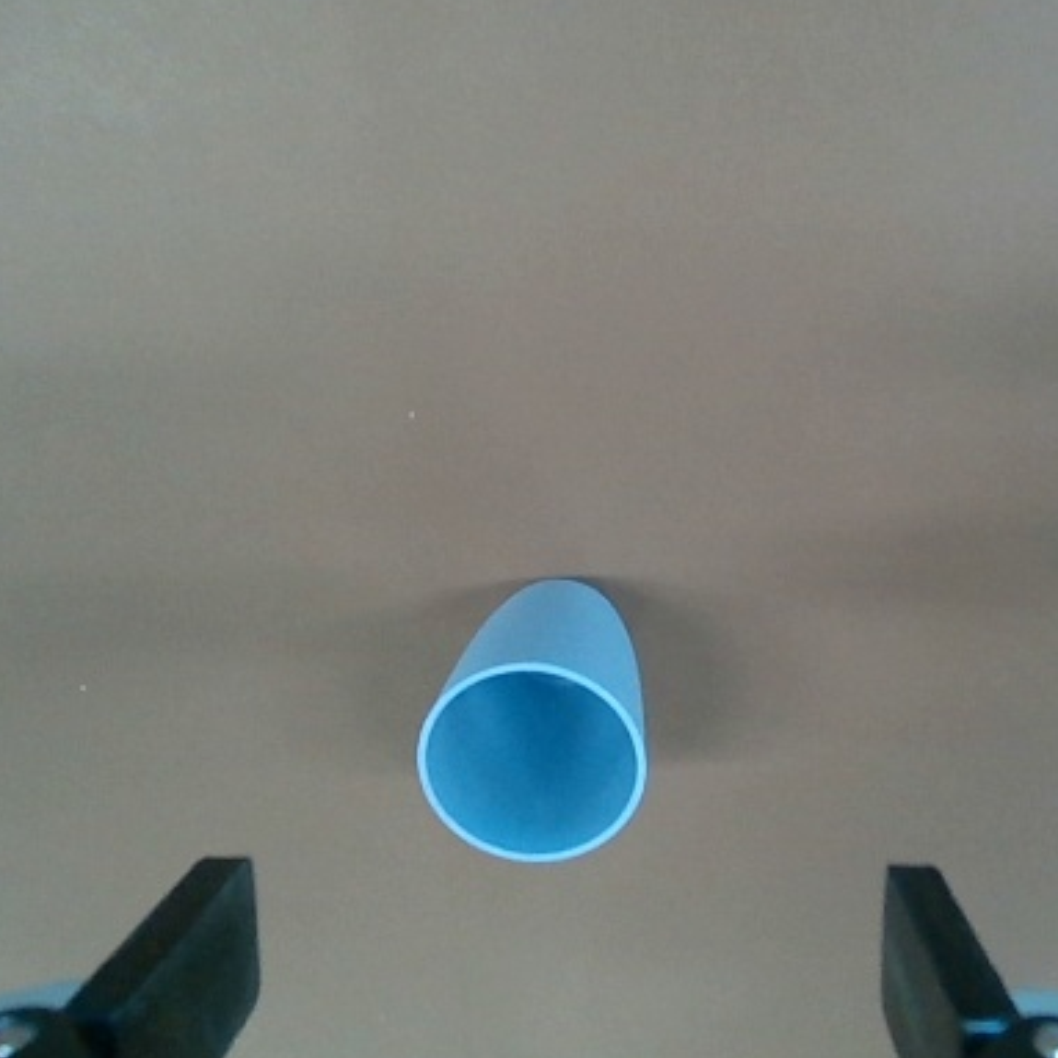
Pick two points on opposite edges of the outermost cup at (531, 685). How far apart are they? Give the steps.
Physical size ~ 10.6 cm
Edges: (531, 587), (531, 860)
Size in pixels = 860 - 587 = 273 px
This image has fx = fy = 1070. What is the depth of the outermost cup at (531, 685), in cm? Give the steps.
Distance from the camera = focal length * physical size / size in pixels = 1070 * 10.6 / 273 = 41.5 cm
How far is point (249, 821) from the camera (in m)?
0.50
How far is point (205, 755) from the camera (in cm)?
49.0
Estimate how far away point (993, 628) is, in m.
0.46
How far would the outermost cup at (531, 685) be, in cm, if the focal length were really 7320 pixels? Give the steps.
Distance from the camera = focal length * physical size / size in pixels = 7320 * 10.6 / 273 = 284.2 cm
